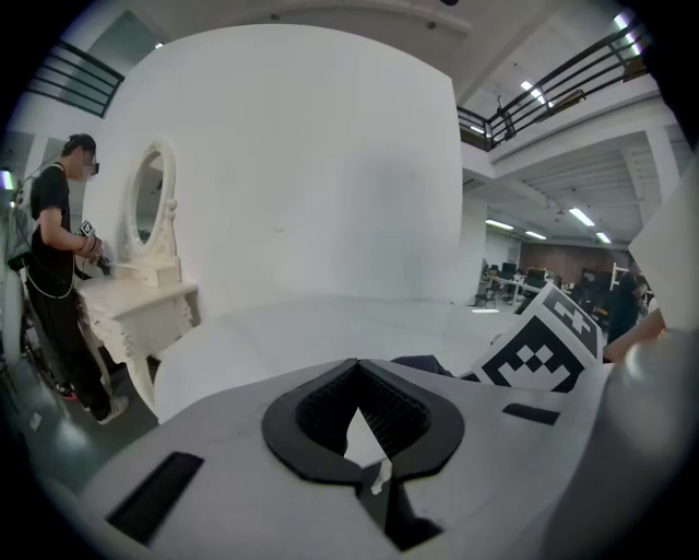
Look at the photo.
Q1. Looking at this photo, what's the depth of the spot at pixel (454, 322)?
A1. Roughly 50 centimeters.

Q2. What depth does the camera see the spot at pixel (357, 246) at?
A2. The camera is 63 centimeters from the spot at pixel (357, 246).

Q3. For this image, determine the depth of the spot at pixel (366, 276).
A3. 66 centimeters or so.

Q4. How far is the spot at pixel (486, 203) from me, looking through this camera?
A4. That's 314 centimeters.

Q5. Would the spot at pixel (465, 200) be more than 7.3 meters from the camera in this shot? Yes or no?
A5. No

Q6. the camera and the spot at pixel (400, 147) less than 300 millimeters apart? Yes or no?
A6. No

